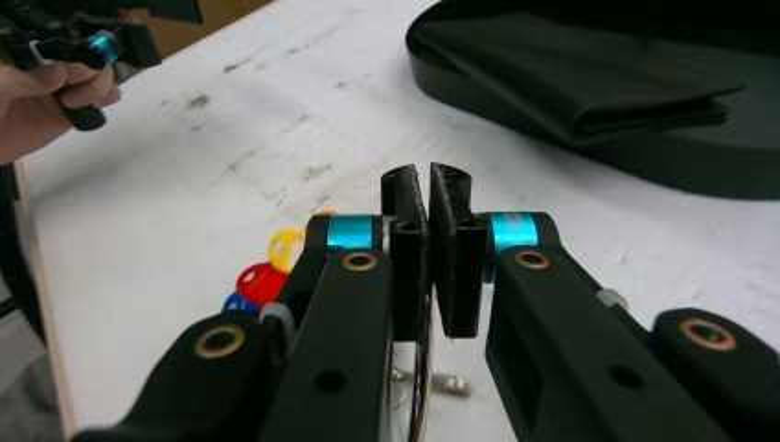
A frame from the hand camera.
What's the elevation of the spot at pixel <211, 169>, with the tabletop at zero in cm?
0.0
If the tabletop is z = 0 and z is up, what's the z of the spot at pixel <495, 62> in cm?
4.5
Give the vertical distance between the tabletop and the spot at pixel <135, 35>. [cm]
10.3
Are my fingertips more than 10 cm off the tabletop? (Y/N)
N.
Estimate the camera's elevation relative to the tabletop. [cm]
15.9
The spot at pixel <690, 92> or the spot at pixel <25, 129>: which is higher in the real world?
spot at pixel <25, 129>
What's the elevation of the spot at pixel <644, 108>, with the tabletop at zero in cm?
4.2
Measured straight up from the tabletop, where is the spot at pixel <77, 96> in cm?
7.2
